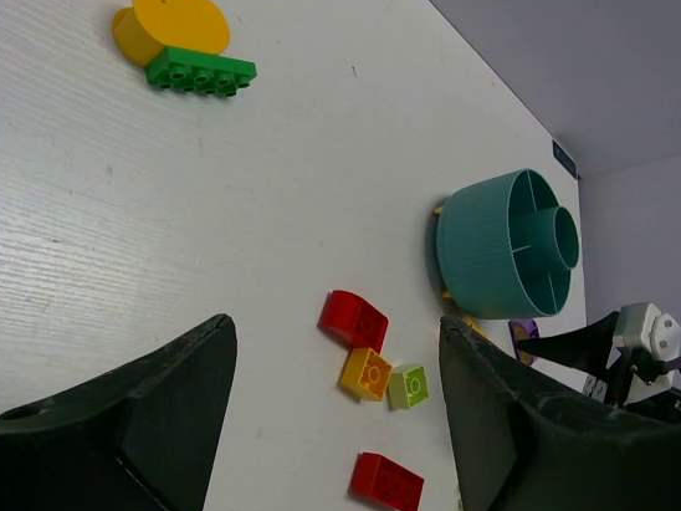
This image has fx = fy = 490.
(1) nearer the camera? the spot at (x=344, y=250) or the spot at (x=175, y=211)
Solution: the spot at (x=175, y=211)
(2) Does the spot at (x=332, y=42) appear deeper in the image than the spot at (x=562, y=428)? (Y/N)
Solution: Y
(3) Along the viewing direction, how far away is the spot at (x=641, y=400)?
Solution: 403 mm
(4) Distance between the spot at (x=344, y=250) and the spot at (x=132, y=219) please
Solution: 178 mm
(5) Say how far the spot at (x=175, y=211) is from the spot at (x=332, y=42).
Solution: 234 mm
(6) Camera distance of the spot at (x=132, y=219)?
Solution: 289 mm
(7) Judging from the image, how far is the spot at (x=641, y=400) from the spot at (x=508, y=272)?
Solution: 156 mm
